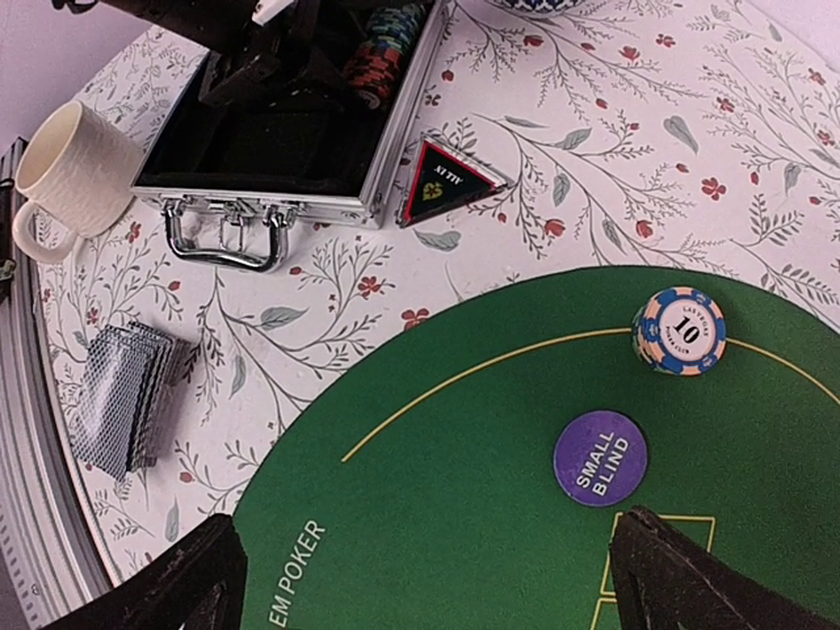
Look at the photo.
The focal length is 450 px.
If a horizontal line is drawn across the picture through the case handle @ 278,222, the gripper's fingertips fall below it.
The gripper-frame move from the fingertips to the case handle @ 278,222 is 8.4 centimetres left, 2.9 centimetres up and 18.5 centimetres forward.
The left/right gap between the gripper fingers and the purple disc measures 8.5 centimetres right.
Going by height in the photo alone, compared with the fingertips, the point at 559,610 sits lower.
